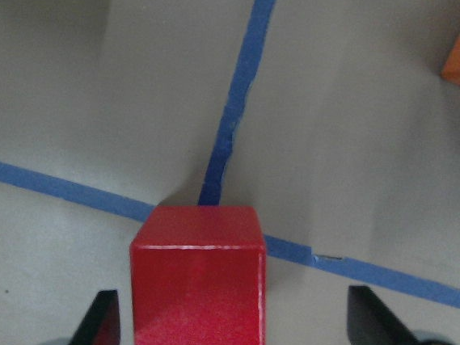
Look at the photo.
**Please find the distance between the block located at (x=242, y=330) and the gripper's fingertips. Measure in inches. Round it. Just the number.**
1

